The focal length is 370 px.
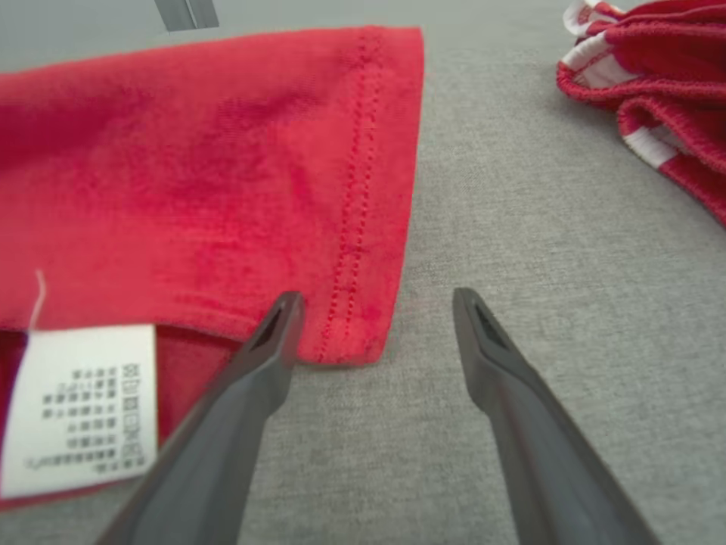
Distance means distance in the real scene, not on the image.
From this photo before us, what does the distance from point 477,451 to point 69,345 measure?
10.3 centimetres

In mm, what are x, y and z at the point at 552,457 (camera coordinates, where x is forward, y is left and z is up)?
(62, -32, -31)

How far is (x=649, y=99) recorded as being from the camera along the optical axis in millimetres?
153

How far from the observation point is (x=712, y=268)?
13.5cm

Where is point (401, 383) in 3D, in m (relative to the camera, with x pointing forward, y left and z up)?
(0.112, -0.011, -0.033)

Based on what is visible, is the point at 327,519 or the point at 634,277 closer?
the point at 327,519

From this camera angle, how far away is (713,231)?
0.474 feet

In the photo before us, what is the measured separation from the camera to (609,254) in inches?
5.40

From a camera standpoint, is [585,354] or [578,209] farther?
[578,209]

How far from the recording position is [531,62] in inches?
8.55

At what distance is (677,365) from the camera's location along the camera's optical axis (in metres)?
0.116

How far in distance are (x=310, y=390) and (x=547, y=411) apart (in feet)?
0.216

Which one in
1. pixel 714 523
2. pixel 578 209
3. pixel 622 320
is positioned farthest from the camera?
pixel 578 209

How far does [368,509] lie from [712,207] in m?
0.173

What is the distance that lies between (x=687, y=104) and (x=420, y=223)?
0.119 meters

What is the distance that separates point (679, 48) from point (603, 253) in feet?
0.293

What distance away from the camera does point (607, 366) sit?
0.115 m

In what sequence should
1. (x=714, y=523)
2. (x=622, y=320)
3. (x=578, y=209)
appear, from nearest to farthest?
(x=714, y=523) → (x=622, y=320) → (x=578, y=209)

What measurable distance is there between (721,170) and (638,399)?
3.78 inches

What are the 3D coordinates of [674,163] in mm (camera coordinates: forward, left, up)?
(157, -135, 47)

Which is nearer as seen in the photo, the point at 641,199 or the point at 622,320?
the point at 622,320

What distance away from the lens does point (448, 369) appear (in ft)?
0.375

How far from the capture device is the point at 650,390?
11.2 centimetres
